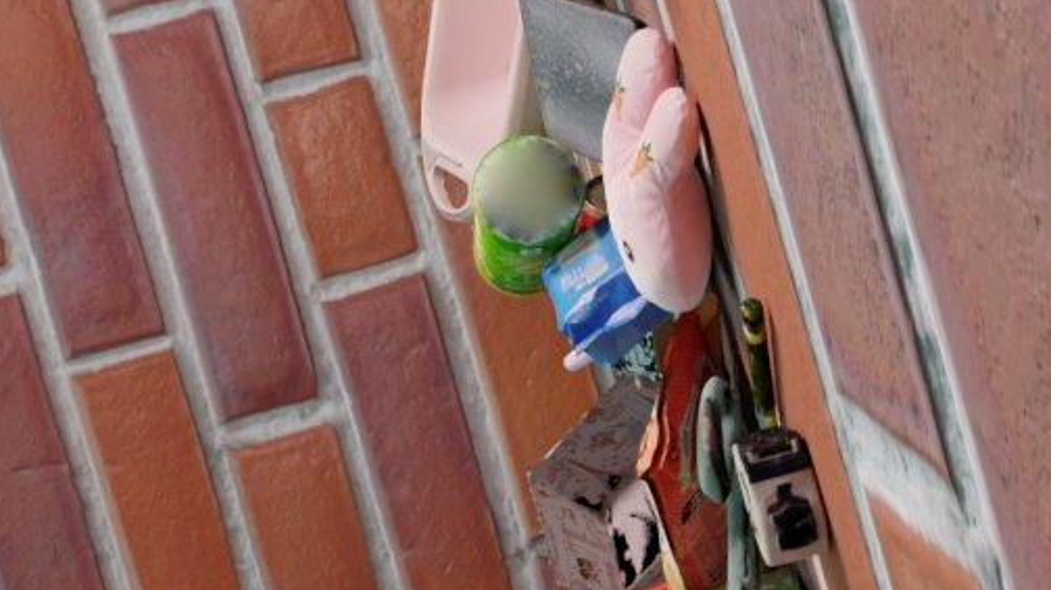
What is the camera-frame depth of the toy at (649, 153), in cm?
102.2
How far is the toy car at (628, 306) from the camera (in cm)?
144.4
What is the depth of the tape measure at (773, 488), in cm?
93.7
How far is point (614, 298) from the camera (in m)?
1.133
